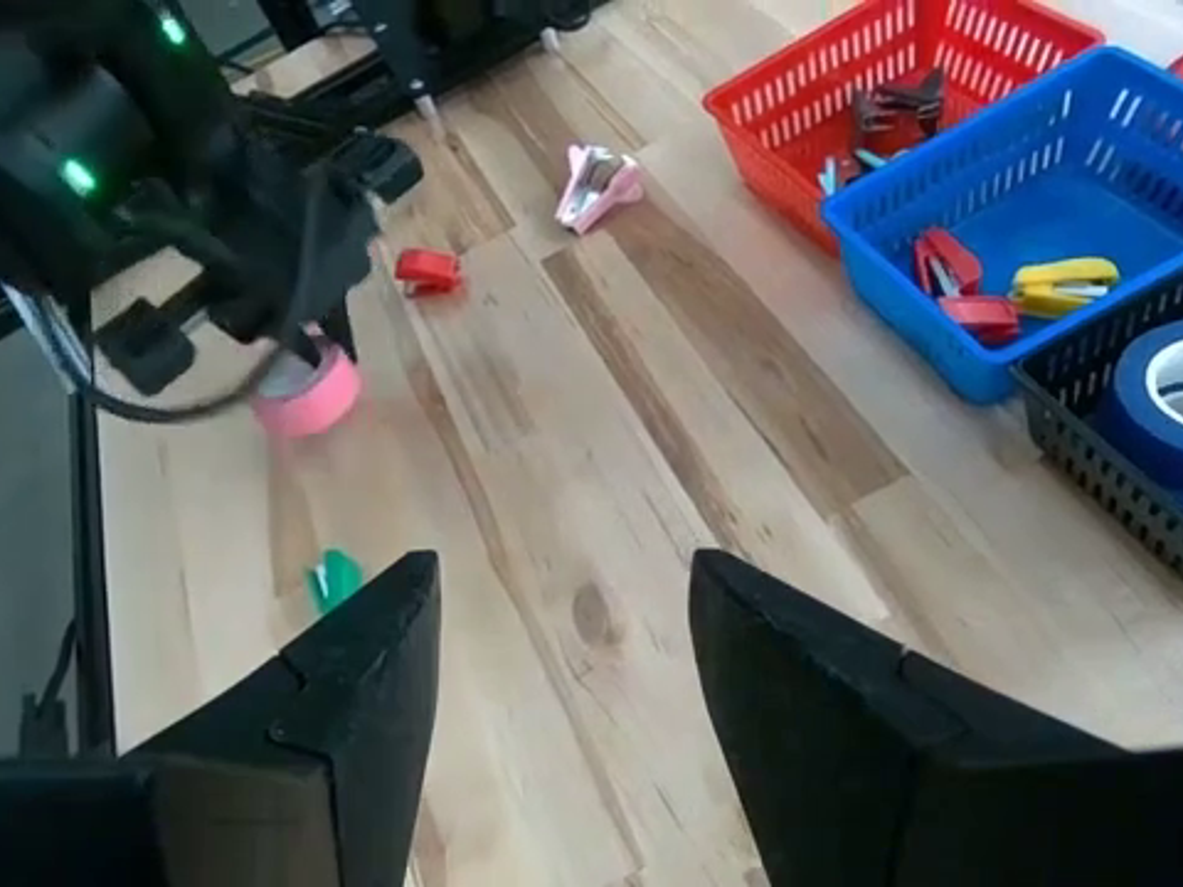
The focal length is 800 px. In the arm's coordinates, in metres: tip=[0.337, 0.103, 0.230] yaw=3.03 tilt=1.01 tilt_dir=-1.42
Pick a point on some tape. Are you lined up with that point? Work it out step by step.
Tape: pixel (306, 395)
Spot straight below the gripper: (779, 832)
Gap right in the image ≈ -0.213 m
Gap up in the image ≈ 0.232 m
Image right, in the arm's axes = (cos(yaw), sin(yaw)) = (cos(3.03), sin(3.03)) = (-0.994, 0.111)
Image up, in the arm's axes = (-sin(yaw), cos(yaw)) = (-0.111, -0.994)
Move = gap right × image right + gap up × image up = -0.213 × (-0.994, 0.111) + 0.232 × (-0.111, -0.994) = (0.186, -0.254) m
New position = tip + move = (0.337, 0.103) + (0.186, -0.254) = (0.523, -0.151) m
Distance to move = √(0.186² + (-0.254)²) = 0.315 m
Lined up (within 0.02 m)? 0.315 ≥ 0.02, so no
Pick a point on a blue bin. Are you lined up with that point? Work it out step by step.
Blue bin: pixel (1112, 168)
Spot straight below the gripper: (779, 832)
Gap right in the image ≈ 0.209 m
Gap up in the image ≈ 0.277 m
Image right, in the arm's axes = (cos(yaw), sin(yaw)) = (cos(3.03), sin(3.03)) = (-0.994, 0.111)
Image up, in the arm's axes = (-sin(yaw), cos(yaw)) = (-0.111, -0.994)
Move = gap right × image right + gap up × image up = 0.209 × (-0.994, 0.111) + 0.277 × (-0.111, -0.994) = (-0.238, -0.252) m
New position = tip + move = (0.337, 0.103) + (-0.238, -0.252) = (0.099, -0.149) m
Distance to move = √((-0.238)² + (-0.252)²) = 0.347 m
Lined up (within 0.02 m)? 0.347 ≥ 0.02, so no
